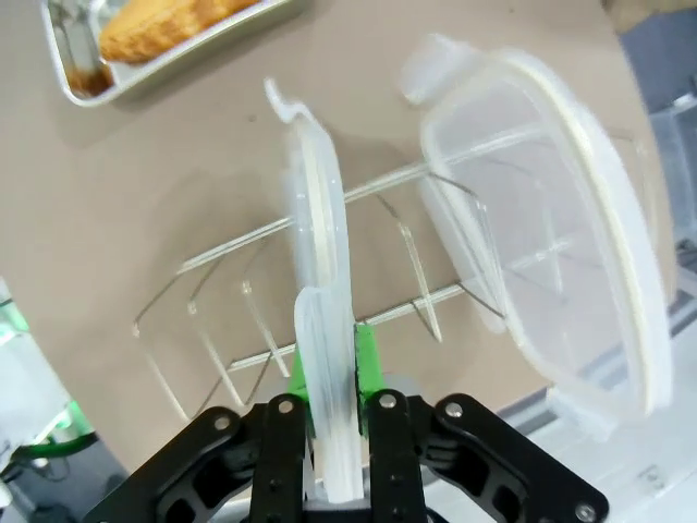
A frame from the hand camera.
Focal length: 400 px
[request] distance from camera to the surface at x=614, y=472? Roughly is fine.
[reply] Approximately 35 in.
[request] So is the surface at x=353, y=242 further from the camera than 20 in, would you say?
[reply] No.
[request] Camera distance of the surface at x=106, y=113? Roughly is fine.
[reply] The depth is 10 in.
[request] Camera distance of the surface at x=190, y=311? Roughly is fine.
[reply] Approximately 11 in.
